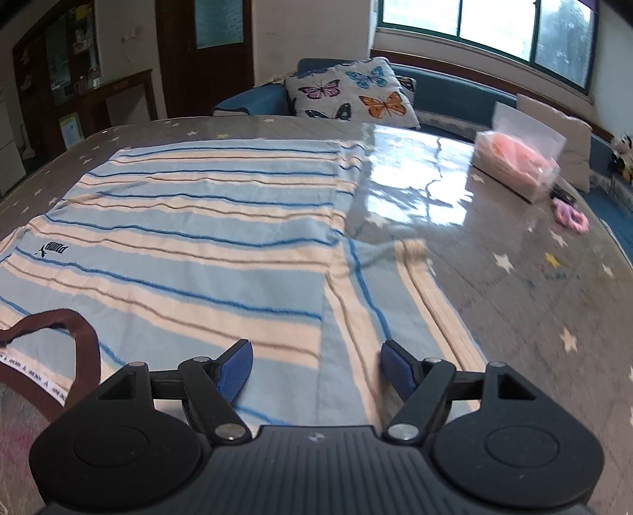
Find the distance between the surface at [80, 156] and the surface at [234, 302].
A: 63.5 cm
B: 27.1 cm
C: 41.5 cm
A
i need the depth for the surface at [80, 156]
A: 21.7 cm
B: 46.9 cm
B
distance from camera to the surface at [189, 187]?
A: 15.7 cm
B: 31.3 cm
B
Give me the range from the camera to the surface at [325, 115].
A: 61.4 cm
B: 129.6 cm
B
